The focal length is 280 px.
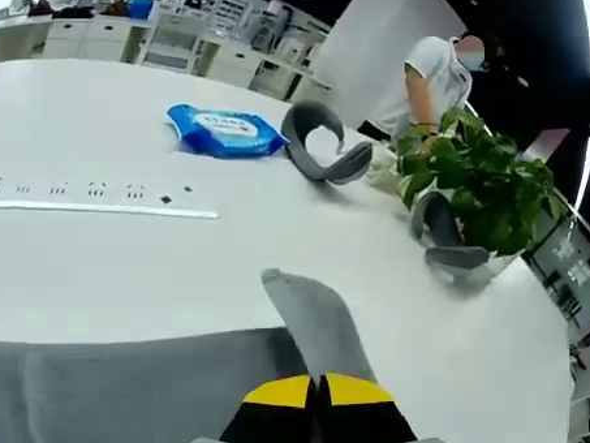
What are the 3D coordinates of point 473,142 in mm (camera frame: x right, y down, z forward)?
(351, -170, 457)

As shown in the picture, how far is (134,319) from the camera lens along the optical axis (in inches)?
5.84

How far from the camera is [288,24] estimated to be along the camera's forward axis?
462.4 cm

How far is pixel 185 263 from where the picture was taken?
205 mm

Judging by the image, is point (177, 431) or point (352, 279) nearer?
point (177, 431)

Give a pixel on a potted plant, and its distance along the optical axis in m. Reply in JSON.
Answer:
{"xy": [476, 180], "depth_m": 0.415}

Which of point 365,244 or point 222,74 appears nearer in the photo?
point 365,244

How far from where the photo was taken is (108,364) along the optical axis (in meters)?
0.116

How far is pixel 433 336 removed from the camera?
10.66 inches

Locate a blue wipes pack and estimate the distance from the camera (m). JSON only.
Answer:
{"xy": [224, 130], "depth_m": 0.376}

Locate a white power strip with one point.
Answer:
(91, 205)

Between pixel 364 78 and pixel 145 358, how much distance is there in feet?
9.917

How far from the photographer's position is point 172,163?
30.2 centimetres

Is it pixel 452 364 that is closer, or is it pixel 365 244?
pixel 452 364

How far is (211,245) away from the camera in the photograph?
9.22 inches

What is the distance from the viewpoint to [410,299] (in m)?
0.311

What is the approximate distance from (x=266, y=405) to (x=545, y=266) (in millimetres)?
6803

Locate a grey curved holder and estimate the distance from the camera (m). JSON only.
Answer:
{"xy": [323, 147], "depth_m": 0.629}

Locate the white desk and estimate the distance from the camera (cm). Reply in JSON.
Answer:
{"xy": [116, 257], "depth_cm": 17.6}

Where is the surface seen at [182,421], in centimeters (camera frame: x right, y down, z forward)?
(-6.6, 10.5, 11.2)

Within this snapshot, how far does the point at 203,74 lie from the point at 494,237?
2.443m

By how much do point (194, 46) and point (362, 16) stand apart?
7.183ft
